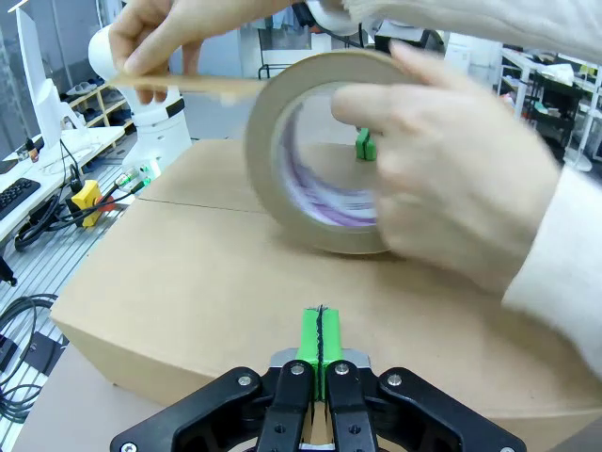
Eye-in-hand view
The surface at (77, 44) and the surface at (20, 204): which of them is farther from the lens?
surface at (77, 44)

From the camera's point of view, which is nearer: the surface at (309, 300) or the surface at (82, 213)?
surface at (309, 300)

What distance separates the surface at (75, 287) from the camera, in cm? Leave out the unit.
19.6

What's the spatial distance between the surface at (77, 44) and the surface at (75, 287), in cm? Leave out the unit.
338.7

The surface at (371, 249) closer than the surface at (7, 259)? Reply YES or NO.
YES

